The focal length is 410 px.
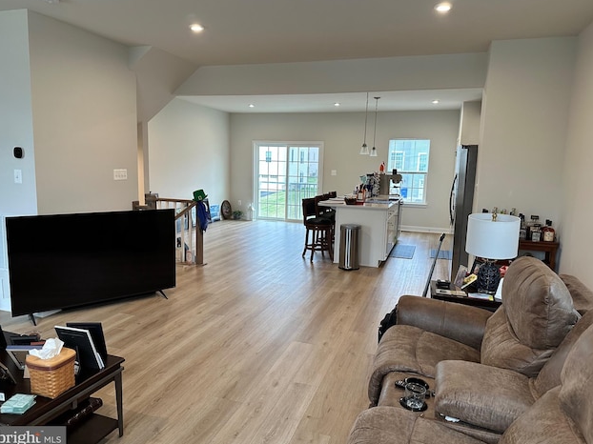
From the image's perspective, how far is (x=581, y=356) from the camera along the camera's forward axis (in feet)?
4.42

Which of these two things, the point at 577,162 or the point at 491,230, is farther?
the point at 577,162

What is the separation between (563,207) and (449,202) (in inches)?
200

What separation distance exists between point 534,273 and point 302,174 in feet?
27.9

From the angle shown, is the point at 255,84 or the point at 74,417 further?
the point at 255,84

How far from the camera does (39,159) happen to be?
3.88 m

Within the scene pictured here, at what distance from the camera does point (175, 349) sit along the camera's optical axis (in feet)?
10.9

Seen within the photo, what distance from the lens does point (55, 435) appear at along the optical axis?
1947 millimetres

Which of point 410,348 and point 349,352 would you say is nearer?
point 410,348

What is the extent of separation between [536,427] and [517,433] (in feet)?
0.23

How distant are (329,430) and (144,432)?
1.04m

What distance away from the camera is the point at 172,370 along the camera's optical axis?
299 cm

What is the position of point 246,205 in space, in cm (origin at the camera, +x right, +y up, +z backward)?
(-132, 44, -1080)

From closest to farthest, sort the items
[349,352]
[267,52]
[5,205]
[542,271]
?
[542,271]
[349,352]
[5,205]
[267,52]

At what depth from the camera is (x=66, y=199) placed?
422cm

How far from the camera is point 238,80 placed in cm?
586

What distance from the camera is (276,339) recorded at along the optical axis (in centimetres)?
354

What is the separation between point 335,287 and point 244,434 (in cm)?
292

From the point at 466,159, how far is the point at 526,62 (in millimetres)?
1236

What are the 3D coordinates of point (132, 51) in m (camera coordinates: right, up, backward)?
(-1.96, 2.04, -4.90)

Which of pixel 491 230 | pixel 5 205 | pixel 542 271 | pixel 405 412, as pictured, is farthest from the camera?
pixel 5 205

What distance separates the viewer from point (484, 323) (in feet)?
8.29

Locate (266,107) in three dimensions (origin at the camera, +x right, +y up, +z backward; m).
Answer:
(-0.68, 2.58, -9.20)
